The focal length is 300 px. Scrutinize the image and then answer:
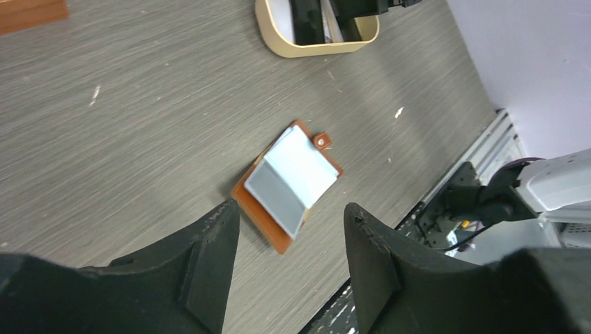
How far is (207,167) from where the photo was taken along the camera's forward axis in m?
0.36

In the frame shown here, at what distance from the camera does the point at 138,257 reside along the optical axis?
2.93 inches

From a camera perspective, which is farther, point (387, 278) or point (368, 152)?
point (368, 152)

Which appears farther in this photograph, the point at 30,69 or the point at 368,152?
the point at 368,152

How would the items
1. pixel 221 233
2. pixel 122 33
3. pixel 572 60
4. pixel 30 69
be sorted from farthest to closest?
pixel 572 60 > pixel 122 33 > pixel 30 69 > pixel 221 233

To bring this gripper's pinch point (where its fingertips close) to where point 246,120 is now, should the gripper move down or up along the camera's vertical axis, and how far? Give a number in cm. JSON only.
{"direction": "up", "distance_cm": 8.1}

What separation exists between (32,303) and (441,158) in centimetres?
62.3

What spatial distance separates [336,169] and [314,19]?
22.0 centimetres

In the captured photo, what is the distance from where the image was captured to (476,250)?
23.67 inches

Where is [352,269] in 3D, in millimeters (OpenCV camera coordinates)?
(23, 40, 119)

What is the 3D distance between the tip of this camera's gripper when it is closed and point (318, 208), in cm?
28.7

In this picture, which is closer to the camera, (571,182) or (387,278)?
(387,278)

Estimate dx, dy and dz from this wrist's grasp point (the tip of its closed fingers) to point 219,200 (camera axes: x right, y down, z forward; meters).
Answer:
(-0.089, 0.020, 0.216)

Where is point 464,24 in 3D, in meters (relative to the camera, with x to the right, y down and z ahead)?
(0.368, -0.316, 0.648)

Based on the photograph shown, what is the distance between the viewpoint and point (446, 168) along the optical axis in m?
0.58

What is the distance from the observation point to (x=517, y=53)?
0.62 metres

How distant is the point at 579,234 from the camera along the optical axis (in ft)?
2.43

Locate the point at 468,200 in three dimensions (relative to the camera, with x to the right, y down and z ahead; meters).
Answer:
(0.297, 0.054, 0.512)

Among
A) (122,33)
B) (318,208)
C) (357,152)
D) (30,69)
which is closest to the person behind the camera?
(30,69)

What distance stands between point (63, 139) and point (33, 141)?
0.02 meters

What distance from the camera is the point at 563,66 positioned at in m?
0.58

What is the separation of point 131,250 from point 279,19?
0.34m

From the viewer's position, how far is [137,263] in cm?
6.8

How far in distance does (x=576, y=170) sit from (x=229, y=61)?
1.520 feet

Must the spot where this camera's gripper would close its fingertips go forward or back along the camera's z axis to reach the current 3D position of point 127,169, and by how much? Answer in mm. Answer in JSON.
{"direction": "forward", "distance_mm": 171}

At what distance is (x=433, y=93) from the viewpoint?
578mm

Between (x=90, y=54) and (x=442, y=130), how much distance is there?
0.57 m
